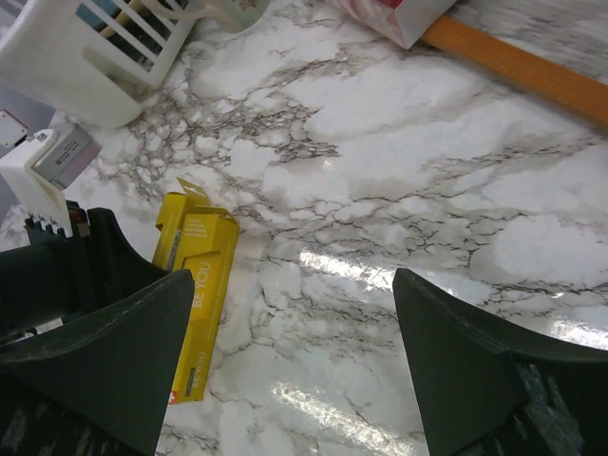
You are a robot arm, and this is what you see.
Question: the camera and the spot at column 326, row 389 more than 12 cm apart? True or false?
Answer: true

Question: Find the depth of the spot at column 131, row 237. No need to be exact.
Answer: Depth: 43 cm.

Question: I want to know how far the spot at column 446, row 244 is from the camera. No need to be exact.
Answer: Depth: 26 cm.

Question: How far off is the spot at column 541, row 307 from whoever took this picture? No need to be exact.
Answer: 22 cm from the camera.

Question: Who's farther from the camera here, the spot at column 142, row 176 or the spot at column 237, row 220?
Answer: The spot at column 142, row 176 is more distant.

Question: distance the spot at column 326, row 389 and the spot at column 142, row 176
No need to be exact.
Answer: Close to 33 cm.

